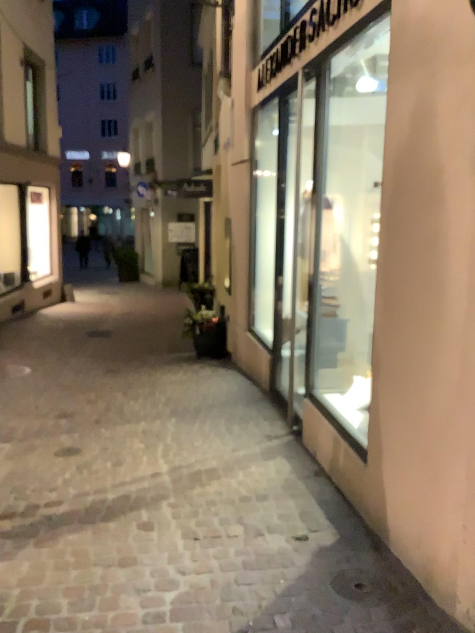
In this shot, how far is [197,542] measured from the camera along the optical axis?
288 centimetres

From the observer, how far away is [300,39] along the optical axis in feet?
14.2

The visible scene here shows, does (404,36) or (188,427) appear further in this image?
(188,427)

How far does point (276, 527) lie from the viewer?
3.03 meters

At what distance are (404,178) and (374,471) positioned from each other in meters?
1.35

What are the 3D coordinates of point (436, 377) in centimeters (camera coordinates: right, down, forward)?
(76, 23, 240)

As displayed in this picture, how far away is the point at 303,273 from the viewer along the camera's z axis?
4235 millimetres

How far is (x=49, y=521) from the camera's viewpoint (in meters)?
3.09

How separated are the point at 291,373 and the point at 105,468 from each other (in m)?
1.41

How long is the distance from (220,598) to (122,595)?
0.38 meters

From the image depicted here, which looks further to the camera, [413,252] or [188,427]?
[188,427]

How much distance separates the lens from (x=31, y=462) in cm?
392

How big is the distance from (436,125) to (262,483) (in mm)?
2125

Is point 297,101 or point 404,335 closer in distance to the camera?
point 404,335

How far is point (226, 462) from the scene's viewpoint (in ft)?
12.7

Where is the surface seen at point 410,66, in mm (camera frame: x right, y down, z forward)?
(709, -1028, 2607)

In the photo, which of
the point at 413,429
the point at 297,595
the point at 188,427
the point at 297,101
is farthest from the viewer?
the point at 188,427

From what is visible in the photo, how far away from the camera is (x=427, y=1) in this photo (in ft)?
7.94

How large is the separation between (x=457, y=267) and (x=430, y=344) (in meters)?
0.36

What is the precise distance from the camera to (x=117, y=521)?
10.1ft

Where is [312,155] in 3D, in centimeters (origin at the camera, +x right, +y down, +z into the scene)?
(48, -104, 410)

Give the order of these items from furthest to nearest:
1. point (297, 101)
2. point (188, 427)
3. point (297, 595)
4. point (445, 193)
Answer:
point (188, 427) → point (297, 101) → point (297, 595) → point (445, 193)

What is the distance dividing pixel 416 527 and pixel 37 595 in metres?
1.51
